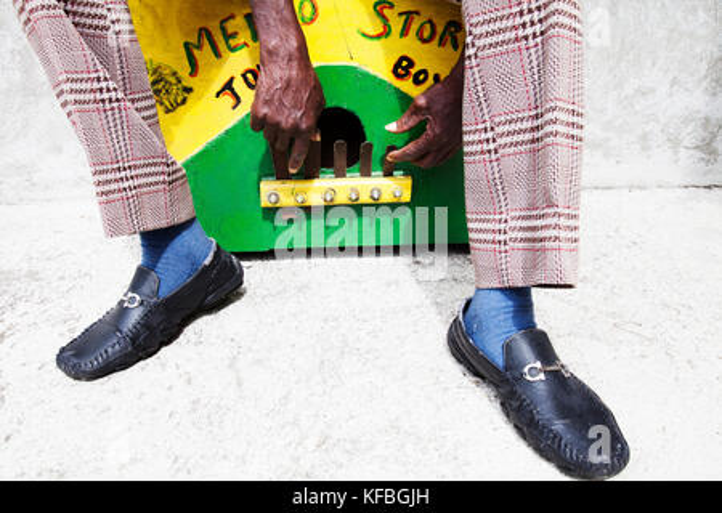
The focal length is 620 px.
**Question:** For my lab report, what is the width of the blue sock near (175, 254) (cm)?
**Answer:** 9.5 cm

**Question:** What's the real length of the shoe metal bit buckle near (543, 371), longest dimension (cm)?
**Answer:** 5.5 cm

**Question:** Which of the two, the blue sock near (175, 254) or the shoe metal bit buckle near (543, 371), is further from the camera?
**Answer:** The blue sock

